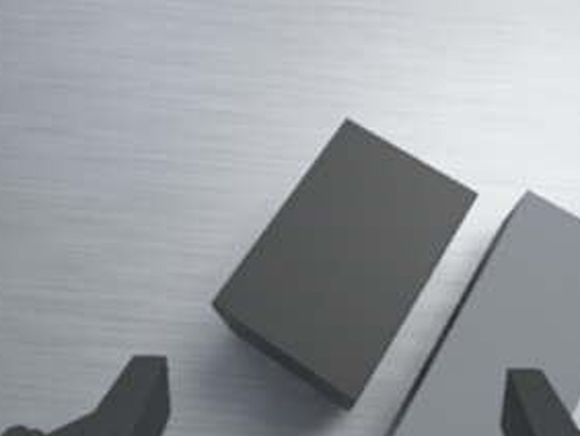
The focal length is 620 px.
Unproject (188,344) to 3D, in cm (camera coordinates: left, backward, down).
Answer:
(4.5, -28.6, 5.5)

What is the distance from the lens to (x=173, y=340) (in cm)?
28.7

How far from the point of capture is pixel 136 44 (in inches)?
13.43

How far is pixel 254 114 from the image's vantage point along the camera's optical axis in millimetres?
323

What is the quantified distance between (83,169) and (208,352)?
112 millimetres

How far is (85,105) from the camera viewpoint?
329 mm

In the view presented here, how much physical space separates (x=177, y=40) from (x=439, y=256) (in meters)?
0.195

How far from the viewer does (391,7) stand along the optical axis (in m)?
0.343

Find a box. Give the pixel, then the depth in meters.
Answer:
(344,262), 0.235 meters

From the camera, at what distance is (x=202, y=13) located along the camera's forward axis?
34.6cm

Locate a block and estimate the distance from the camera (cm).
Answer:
[504,323], 24.1 cm

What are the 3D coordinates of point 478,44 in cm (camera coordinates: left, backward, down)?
(-10.4, -33.2, -9.6)

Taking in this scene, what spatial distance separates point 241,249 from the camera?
0.981 ft

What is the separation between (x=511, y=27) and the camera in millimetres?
335
